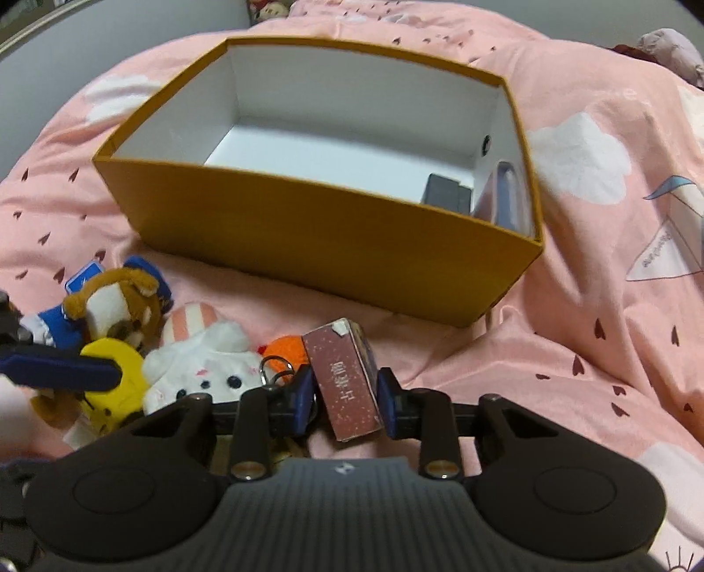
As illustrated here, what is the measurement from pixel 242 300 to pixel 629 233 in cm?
29.9

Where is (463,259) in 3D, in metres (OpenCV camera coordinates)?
(0.064, -0.021, 0.176)

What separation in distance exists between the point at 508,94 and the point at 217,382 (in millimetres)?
315

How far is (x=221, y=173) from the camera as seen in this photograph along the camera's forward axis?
0.158 metres

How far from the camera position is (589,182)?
0.189 m

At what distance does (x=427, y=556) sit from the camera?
3.5cm

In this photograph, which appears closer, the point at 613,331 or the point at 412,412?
the point at 412,412

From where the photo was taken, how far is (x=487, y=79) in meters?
0.249

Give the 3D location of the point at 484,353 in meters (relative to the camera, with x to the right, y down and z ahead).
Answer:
(0.097, 0.041, 0.222)

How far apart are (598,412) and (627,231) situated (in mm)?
133

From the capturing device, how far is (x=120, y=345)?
0.163 metres

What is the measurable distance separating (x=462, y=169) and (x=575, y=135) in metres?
0.147

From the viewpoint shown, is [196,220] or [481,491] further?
[196,220]

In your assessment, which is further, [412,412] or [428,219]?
[428,219]

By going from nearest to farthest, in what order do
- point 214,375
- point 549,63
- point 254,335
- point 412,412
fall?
point 412,412
point 214,375
point 254,335
point 549,63

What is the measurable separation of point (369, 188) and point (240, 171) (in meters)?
0.182

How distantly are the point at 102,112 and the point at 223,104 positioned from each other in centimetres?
15.2

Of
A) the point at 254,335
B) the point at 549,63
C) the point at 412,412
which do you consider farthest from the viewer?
the point at 549,63

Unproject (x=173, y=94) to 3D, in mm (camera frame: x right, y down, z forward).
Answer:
(-163, -186, 227)

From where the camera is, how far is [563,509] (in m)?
0.039

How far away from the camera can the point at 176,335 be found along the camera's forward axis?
17.4 centimetres

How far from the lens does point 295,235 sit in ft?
0.643

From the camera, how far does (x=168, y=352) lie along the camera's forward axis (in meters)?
0.160
